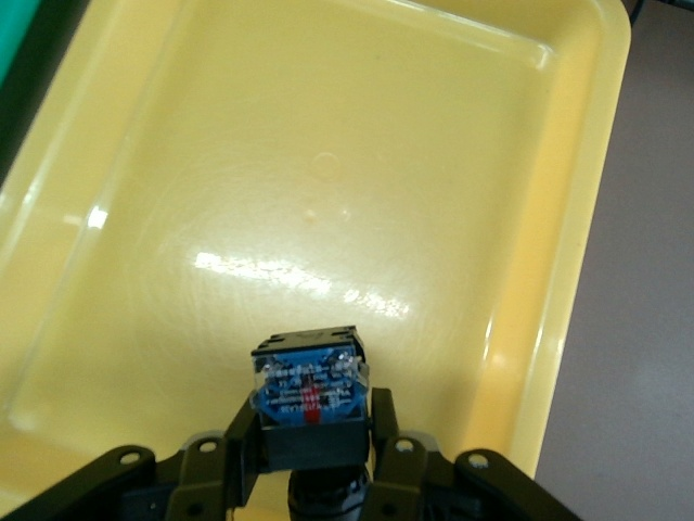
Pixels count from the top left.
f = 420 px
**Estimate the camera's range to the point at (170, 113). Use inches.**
8.9

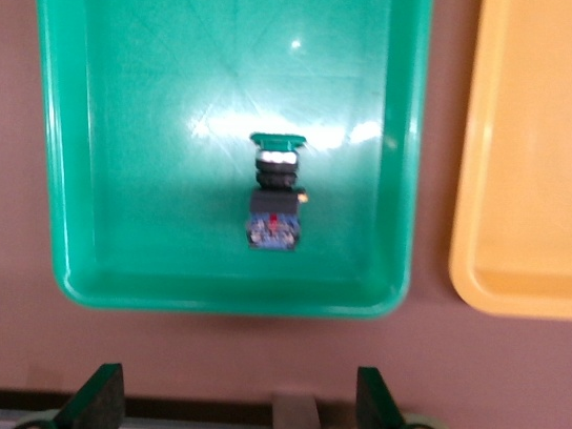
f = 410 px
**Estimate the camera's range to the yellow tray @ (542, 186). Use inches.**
11.9

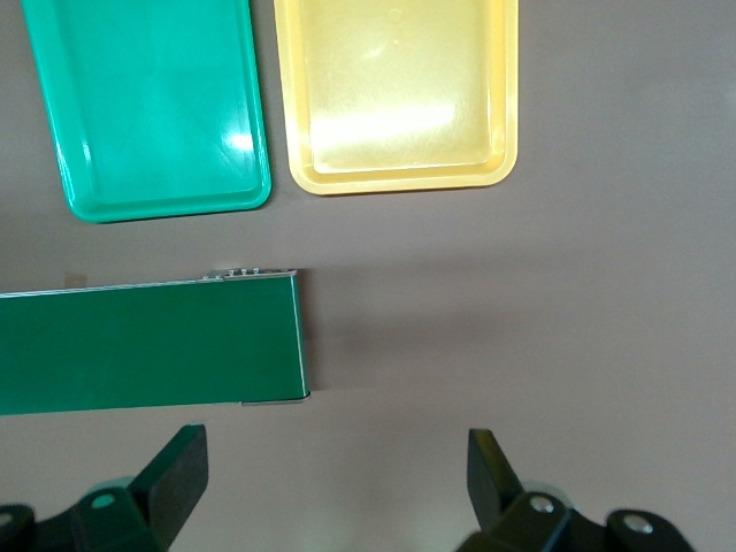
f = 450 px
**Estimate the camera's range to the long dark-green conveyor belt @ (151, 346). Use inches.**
20.6

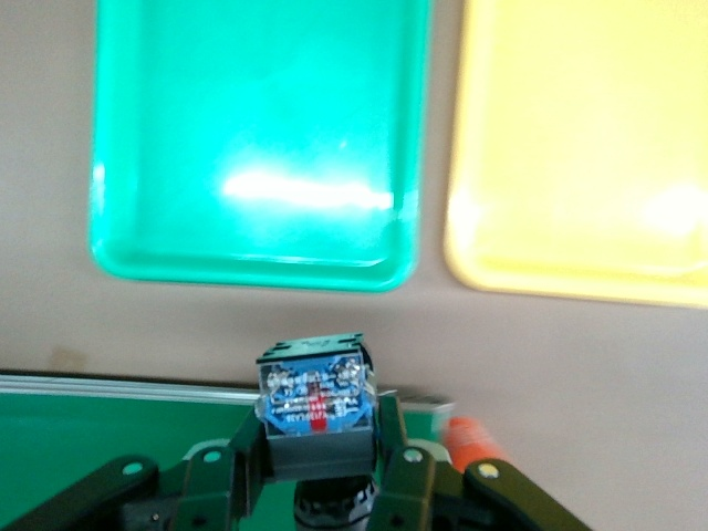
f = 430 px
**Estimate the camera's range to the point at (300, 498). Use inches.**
5.4

